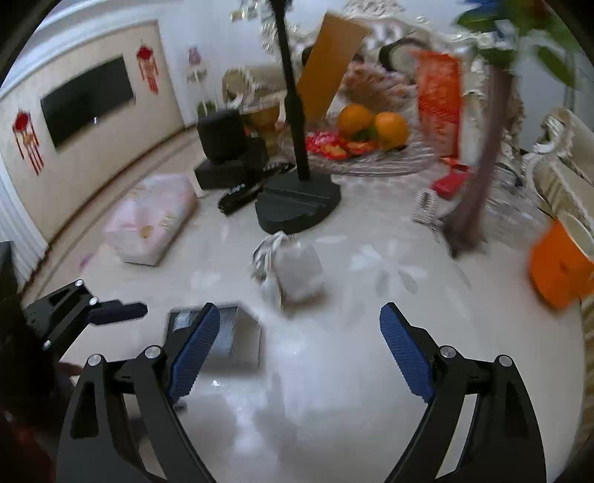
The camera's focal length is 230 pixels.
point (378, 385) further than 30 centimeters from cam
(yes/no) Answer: No
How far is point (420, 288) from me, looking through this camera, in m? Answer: 0.186 meters
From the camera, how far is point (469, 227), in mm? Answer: 202 millimeters
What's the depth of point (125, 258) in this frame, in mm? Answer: 245 millimeters
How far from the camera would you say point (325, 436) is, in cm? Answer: 11.4 centimeters
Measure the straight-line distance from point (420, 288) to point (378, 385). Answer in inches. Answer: 3.8 inches
